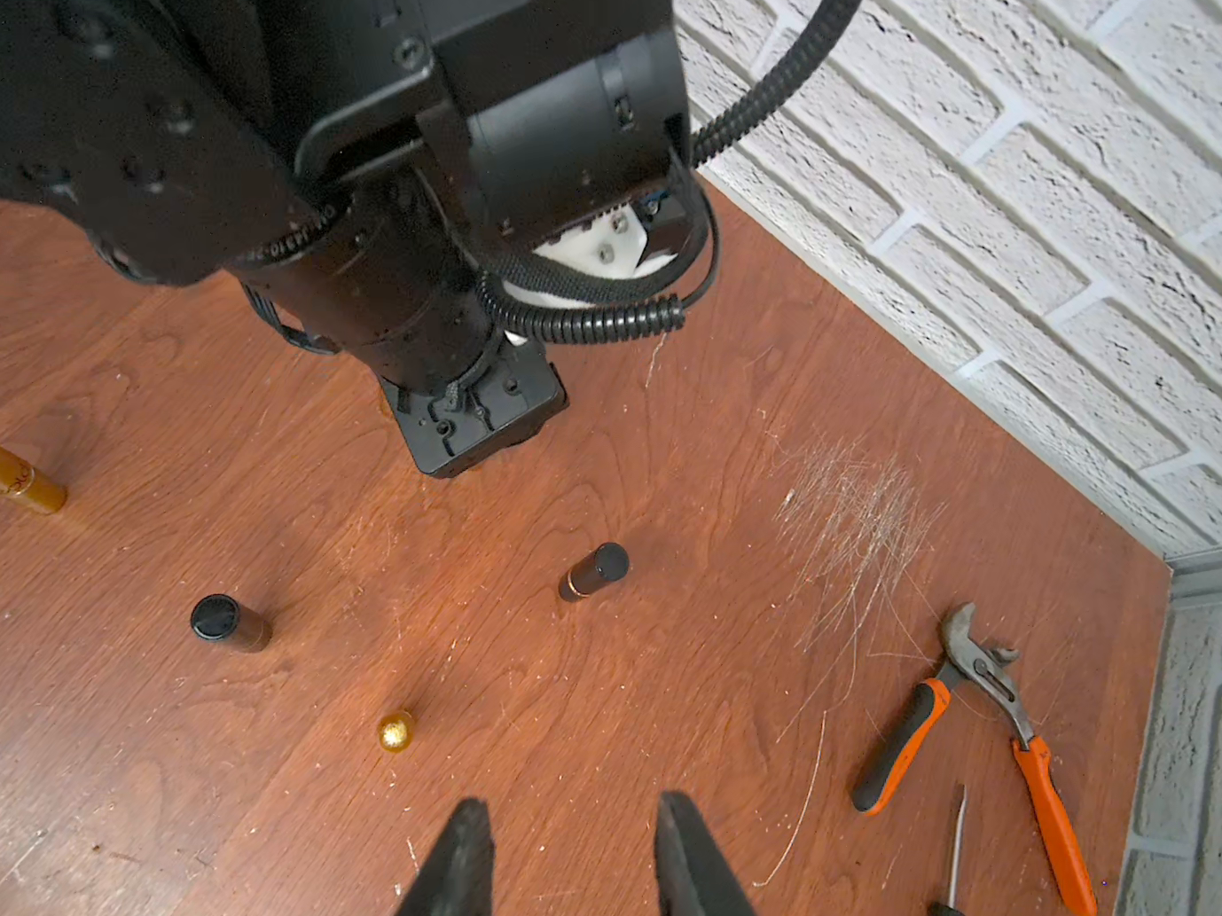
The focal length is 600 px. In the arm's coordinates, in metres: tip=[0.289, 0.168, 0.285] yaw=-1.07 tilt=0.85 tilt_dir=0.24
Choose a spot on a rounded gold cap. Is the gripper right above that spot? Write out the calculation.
Rounded gold cap: pixel (396, 733)
Where the gripper would land: (451, 754)
Gap right in the picture ≈ -0.031 m
Gap up in the picture ≈ 0.011 m
Picture right, in the arm's axes = (cos(yaw), sin(yaw)) = (cos(-1.07), sin(-1.07)) = (0.480, -0.877)
Picture up, in the arm's axes = (-sin(yaw), cos(yaw)) = (0.877, 0.480)
Move = gap right · picture right + gap up · picture up = -0.031 · (0.480, -0.877) + 0.011 · (0.877, 0.480) = (-0.005, 0.032) m
New position = tip + move = (0.289, 0.168) + (-0.005, 0.032) = (0.284, 0.200) m
Distance to move = √((-0.005)² + 0.032²) = 0.032 m
Lined up (within 0.02 m)? 0.032 ≥ 0.02, so no
